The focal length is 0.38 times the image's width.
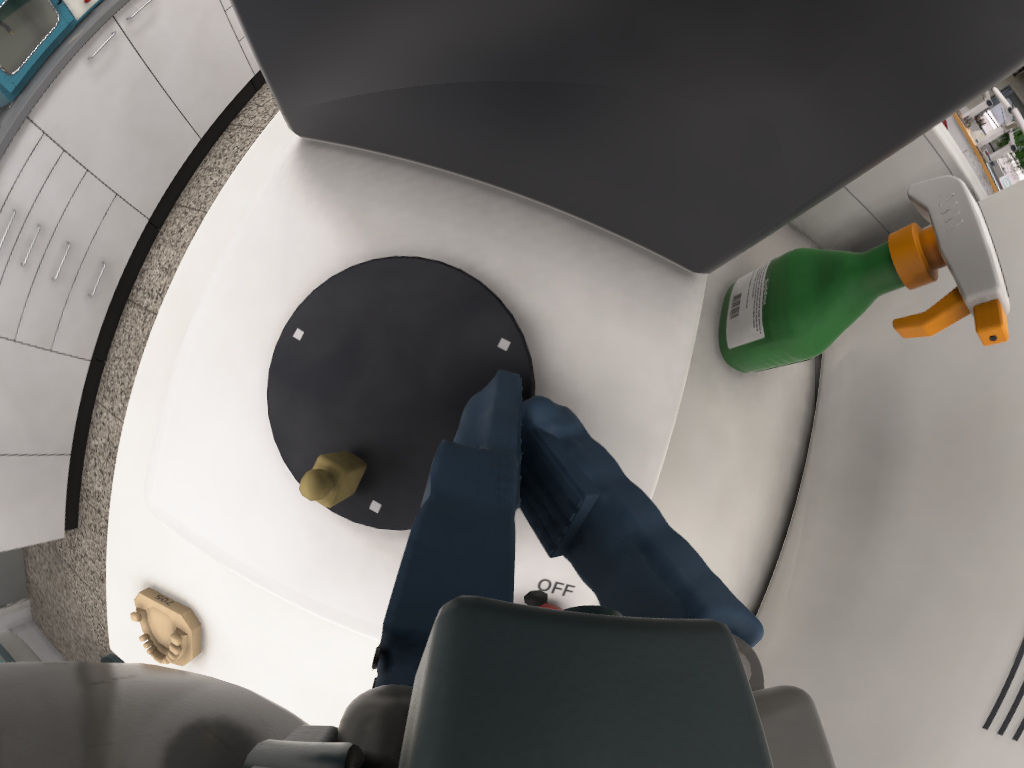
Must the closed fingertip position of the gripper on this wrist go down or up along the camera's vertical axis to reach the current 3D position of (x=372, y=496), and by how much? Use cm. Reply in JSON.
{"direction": "down", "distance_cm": 3.6}

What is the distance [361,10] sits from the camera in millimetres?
82

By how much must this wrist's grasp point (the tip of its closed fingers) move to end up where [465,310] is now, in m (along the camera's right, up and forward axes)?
(-0.020, 0.042, 0.011)

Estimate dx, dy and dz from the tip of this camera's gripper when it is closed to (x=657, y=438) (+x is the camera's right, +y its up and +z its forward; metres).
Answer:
(0.072, -0.017, 0.032)

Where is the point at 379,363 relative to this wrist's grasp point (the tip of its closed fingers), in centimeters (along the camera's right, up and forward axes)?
(-5.5, 1.9, 0.4)

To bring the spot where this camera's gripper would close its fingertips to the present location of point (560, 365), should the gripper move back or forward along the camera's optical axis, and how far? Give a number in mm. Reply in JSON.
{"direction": "forward", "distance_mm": 28}

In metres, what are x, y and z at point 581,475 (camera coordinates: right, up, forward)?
(0.019, -0.025, 0.102)

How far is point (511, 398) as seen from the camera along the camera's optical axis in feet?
0.408

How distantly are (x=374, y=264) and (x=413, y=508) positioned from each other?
0.107 metres

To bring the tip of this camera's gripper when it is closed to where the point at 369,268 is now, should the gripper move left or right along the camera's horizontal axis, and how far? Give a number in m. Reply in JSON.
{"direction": "left", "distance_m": 0.063}

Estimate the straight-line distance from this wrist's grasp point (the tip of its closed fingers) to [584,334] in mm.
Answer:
58

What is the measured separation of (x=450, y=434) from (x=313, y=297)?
0.284 feet

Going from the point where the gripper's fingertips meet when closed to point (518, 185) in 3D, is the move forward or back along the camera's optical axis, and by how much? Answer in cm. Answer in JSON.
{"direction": "forward", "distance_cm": 1.9}

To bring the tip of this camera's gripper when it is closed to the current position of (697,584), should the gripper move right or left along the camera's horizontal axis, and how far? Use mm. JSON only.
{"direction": "right", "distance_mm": 42}

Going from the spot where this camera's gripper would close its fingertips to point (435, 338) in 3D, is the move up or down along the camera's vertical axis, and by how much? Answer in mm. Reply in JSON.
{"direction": "up", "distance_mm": 30}

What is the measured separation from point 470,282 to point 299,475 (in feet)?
0.367

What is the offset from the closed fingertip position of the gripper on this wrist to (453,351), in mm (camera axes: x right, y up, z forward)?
(-24, 24, 8)

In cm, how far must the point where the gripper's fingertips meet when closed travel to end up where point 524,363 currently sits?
2.3

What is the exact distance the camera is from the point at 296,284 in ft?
0.546

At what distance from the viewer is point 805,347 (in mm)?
197
